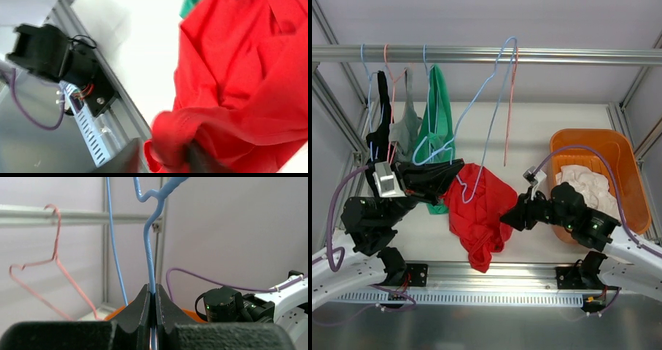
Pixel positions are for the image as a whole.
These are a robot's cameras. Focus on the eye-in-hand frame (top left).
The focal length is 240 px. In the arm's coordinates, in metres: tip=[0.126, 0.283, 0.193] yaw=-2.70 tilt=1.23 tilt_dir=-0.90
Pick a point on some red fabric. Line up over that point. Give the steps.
Red fabric: at (262, 58)
Where the gripper would land: (162, 144)
Offset right in the image ≈ 0.043 m
Offset up in the image ≈ 0.118 m
Image right, in the arm's axes = (cos(yaw), sin(yaw)) = (cos(-2.70), sin(-2.70)) = (-0.904, -0.427)
Image up, in the arm's axes = (-sin(yaw), cos(yaw)) = (0.427, -0.904)
Move = offset right * image right + offset up * image up = 0.043 * (-0.904, -0.427) + 0.118 * (0.427, -0.904) = (0.012, -0.125) m
Goal = tip + move = (0.126, 0.283) + (0.012, -0.125) = (0.138, 0.158) m
Length of the move = sqrt(0.012^2 + (-0.125)^2) = 0.126 m
Already lined up (within 0.02 m)? 0.126 >= 0.02, so no
